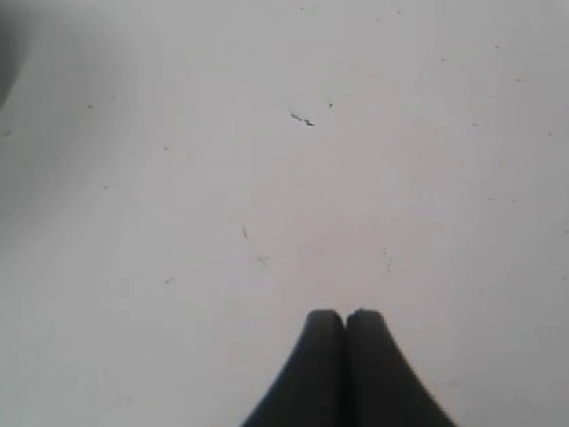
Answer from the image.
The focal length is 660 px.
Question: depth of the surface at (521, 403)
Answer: about 21.9 centimetres

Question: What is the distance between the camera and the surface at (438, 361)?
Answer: about 23.1 centimetres

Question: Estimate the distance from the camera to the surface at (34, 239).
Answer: about 28.5 centimetres

